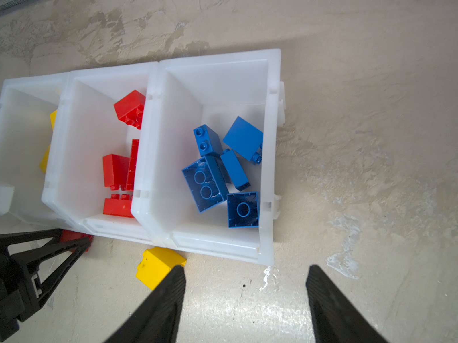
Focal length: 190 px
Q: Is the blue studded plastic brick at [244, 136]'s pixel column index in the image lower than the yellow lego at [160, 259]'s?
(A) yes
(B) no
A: B
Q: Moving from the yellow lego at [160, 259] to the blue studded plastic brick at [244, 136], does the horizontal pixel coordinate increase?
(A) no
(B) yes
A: B
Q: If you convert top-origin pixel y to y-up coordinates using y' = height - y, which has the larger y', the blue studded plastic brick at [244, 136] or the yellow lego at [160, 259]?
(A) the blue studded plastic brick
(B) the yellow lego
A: A
